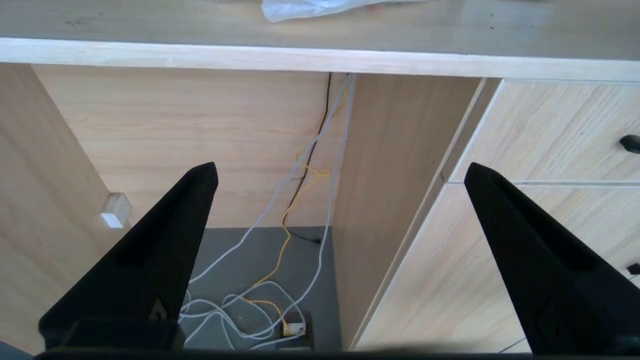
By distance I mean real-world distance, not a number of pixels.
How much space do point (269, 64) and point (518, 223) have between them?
0.20 meters

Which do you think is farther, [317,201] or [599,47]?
[317,201]

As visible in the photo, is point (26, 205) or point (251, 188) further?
point (251, 188)

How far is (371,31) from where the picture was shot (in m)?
0.24

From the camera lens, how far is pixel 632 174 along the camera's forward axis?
407 millimetres

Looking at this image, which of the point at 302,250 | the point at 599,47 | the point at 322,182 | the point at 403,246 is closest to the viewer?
the point at 599,47

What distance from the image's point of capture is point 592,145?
1.153ft

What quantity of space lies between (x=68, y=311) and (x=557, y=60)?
0.33 meters

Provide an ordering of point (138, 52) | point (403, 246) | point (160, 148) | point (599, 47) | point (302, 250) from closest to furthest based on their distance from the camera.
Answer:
point (138, 52) < point (599, 47) < point (403, 246) < point (160, 148) < point (302, 250)

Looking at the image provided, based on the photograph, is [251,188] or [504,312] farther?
[251,188]

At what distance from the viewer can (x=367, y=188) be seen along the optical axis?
675mm

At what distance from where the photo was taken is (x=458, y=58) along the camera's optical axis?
0.24 meters

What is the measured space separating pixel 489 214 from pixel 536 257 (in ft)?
0.09

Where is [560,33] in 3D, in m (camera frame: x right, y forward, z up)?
(0.196, 0.259, 0.127)

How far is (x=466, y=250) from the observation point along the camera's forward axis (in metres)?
0.47

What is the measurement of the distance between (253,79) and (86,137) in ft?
1.63

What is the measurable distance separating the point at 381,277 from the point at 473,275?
151 millimetres

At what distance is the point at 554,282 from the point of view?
0.270ft

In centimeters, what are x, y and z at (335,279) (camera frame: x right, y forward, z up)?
(6.0, 110.9, -30.4)

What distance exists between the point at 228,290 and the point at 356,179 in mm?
598

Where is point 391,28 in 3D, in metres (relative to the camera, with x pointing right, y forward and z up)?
(0.057, 0.249, 0.125)

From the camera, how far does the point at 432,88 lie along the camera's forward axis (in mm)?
376

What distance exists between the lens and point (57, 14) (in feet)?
0.79
